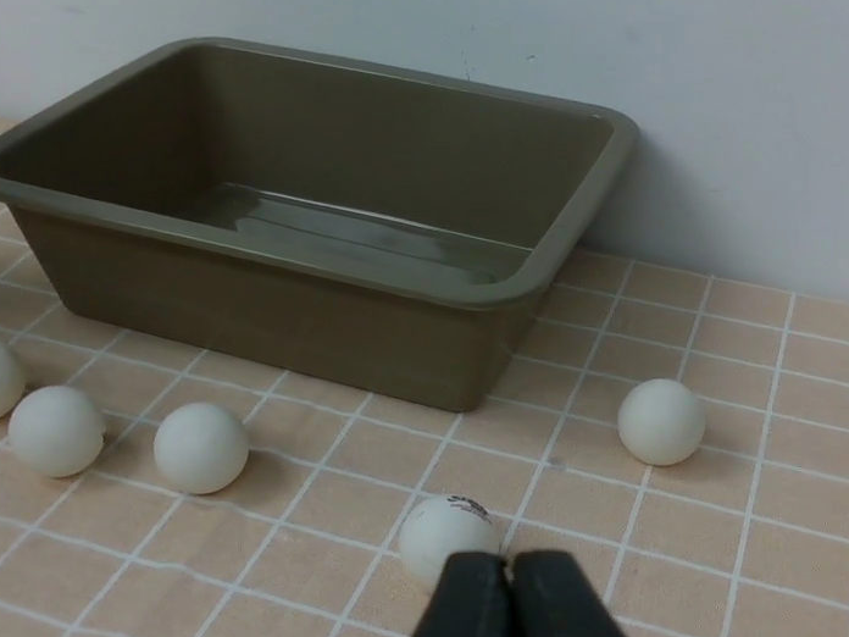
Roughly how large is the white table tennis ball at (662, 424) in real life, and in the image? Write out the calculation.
True size ≈ 4.0 cm
Opposite edges: (662, 378), (662, 465)
Size in the image = 465 − 378 = 87 px
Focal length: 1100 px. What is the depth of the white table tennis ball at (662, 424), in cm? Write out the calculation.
Distance = focal length × true size ÷ size in the image = 1100 × 4.0 ÷ 87 = 50.6 cm
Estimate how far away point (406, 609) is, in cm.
44.4
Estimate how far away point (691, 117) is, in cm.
62.9
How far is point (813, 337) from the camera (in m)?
0.621
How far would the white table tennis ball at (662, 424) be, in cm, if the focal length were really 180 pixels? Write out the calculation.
Distance = focal length × true size ÷ size in the image = 180 × 4.0 ÷ 87 = 8.3 cm
